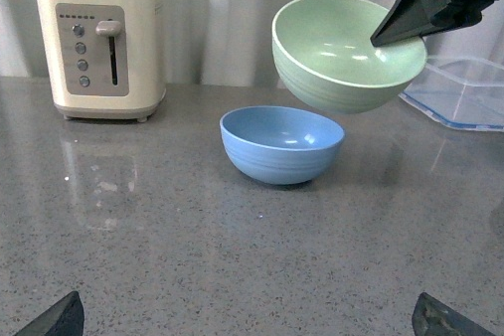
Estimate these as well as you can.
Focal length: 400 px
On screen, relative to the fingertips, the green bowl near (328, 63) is higher.
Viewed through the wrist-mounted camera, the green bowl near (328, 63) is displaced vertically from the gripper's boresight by 0.6 centimeters up.
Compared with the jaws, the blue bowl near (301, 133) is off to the right.
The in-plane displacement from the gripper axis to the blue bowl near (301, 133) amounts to 10.5 centimeters right and 7.5 centimeters down.
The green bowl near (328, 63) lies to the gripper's right.
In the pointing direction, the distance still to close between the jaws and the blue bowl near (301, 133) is 39.0 centimeters.
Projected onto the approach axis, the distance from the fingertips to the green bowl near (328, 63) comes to 38.4 centimeters.
